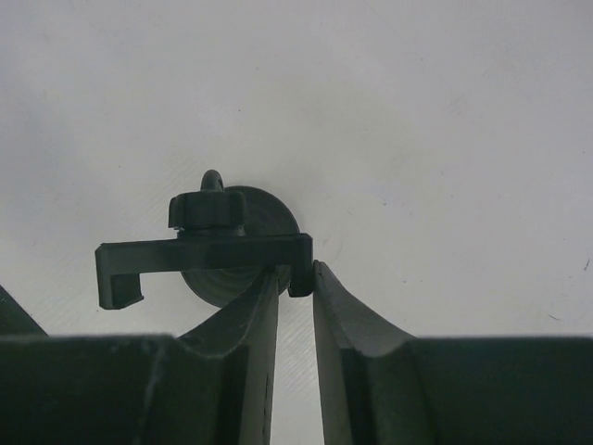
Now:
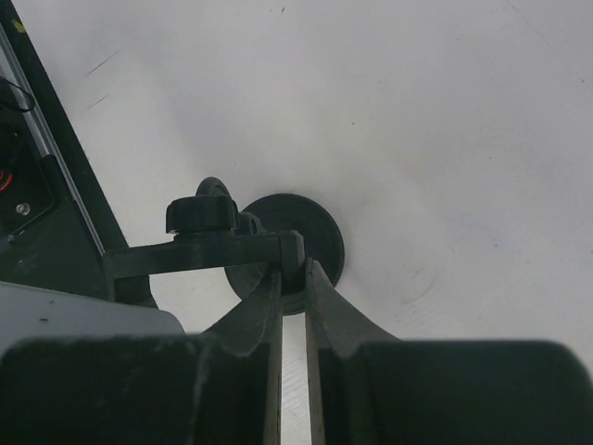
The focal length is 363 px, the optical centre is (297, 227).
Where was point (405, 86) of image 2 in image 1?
[287, 69]
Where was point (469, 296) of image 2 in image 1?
[376, 251]
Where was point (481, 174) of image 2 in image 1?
[366, 144]
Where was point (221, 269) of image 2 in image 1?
hidden
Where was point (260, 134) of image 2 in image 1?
[148, 128]
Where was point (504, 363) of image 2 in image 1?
on the gripper
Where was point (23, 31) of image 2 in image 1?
out of view
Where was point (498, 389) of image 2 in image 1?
on the gripper
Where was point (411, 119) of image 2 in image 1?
[299, 99]
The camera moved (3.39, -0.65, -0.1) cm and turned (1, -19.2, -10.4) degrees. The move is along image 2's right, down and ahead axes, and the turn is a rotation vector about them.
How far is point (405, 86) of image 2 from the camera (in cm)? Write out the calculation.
Match in image 1: (287, 69)
Lens distortion: small
Corrected for the turn = (287, 69) rotated by (-1, 19.2, 10.4) degrees = (442, 79)
Shift in x = 442 - 405 = 37 px
Pixels from centre = 442 - 297 = 145 px
Depth = (focal length · move right - pixels from centre · move ahead) / shift = (363 · 3.39 - 145 · (-0.1)) / 37 = (1230.57 - (-14.5)) / 37 = 1245.07 / 37 = 33.7 cm
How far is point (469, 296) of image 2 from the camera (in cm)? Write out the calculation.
Match in image 1: (376, 251)
Lens distortion: small
Corrected for the turn = (376, 251) rotated by (-1, 19.2, 10.4) degrees = (511, 289)
Shift in x = 511 - 469 = 42 px
Pixels from centre = 511 - 297 = 214 px
Depth = (focal length · move right - pixels from centre · move ahead) / shift = (363 · 3.39 - 214 · (-0.1)) / 42 = (1230.57 - (-21.4)) / 42 = 1251.97 / 42 = 29.8 cm
